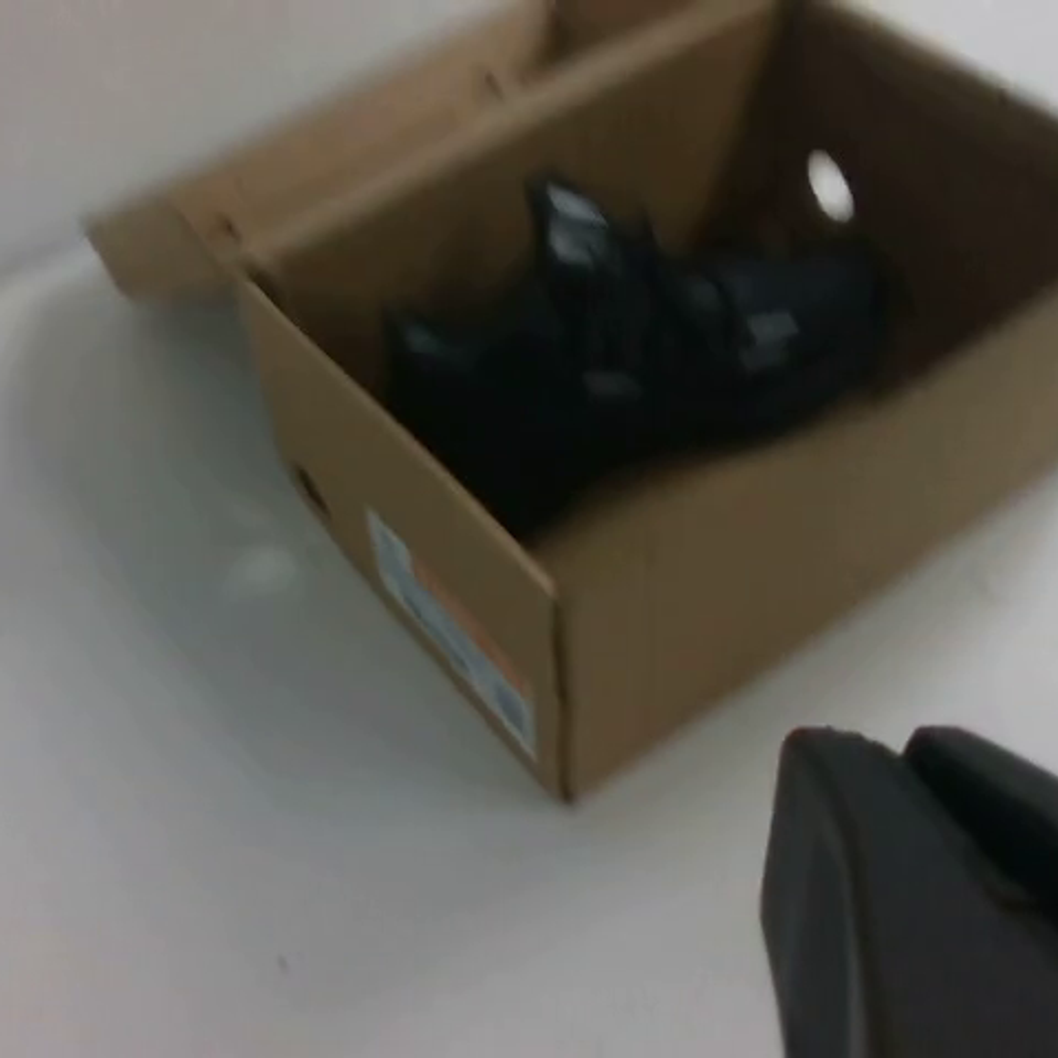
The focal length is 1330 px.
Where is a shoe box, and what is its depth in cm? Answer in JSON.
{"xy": [754, 120], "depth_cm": 66.3}
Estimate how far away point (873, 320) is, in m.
0.625
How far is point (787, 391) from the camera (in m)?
0.604
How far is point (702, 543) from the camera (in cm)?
44.5
